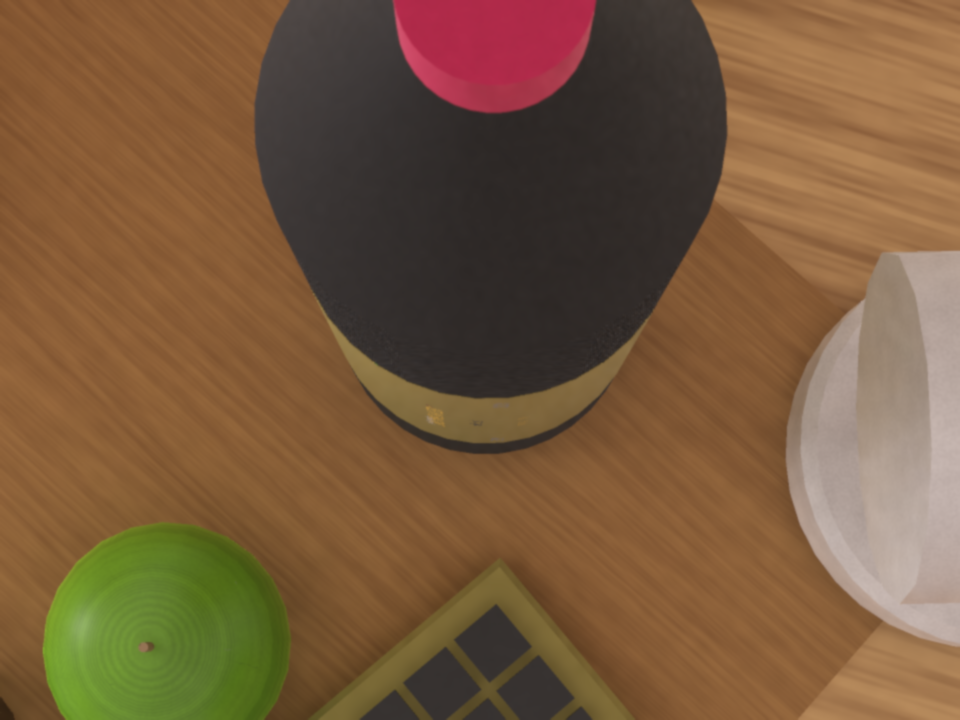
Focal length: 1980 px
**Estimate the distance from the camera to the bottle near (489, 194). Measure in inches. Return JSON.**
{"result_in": 12.8}

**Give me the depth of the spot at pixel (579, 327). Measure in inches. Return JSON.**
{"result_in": 14.2}

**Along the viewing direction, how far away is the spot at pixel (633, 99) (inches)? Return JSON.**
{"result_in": 13.0}

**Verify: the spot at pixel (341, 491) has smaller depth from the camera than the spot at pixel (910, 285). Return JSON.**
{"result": false}

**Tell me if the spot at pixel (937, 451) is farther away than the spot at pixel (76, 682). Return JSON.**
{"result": false}

